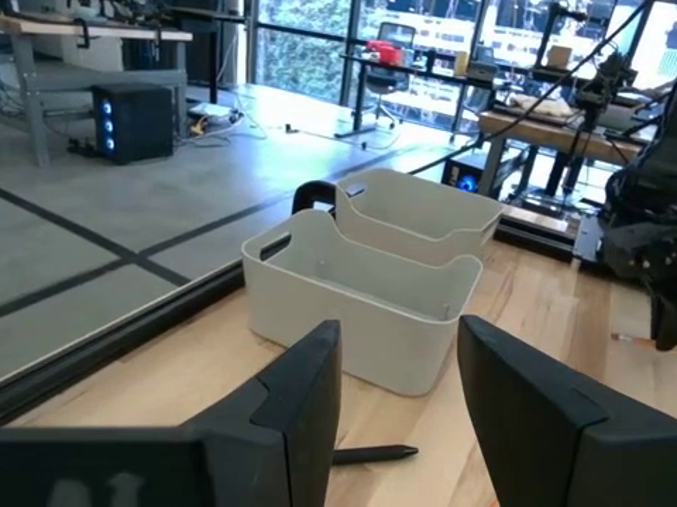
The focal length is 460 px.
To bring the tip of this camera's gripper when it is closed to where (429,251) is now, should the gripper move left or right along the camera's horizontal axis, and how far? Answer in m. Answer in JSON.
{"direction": "right", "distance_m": 0.087}

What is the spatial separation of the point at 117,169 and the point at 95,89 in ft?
1.662

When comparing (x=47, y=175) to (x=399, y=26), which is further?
(x=399, y=26)

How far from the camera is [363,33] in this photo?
4.247 metres

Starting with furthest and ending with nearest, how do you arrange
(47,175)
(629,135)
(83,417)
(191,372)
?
(47,175) > (629,135) > (191,372) > (83,417)

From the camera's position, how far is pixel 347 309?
349 millimetres

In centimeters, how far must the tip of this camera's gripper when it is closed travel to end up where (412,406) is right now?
27.7

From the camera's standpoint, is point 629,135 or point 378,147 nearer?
point 629,135

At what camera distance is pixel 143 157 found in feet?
10.445

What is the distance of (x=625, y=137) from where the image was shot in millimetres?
1622

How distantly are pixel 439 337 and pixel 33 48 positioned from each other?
3.503 metres

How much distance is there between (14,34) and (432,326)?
10.433 feet

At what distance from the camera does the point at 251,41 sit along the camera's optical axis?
4813 millimetres

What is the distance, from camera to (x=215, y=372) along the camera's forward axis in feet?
1.210

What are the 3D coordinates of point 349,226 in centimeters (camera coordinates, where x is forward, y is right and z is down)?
(54.5, 1.3, -3.3)

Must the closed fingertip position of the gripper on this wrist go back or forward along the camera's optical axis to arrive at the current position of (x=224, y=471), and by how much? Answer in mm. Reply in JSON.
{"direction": "back", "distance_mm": 69}

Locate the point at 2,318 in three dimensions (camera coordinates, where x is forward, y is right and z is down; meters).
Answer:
(1.598, -1.155, 0.226)

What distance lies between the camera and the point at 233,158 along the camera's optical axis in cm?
346.8

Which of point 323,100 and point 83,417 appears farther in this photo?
point 323,100

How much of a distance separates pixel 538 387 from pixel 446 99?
14.157 ft

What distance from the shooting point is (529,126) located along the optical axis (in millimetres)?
1741

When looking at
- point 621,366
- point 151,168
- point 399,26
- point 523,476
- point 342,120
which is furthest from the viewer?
point 342,120

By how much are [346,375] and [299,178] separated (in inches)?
116.55

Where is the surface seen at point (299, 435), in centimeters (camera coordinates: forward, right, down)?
(6.5, -0.5, 2.6)

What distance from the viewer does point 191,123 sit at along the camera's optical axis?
3.815m

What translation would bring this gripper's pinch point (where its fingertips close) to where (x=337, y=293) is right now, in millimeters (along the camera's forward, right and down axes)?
(238, -15, 10)

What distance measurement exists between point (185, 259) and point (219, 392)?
1837mm
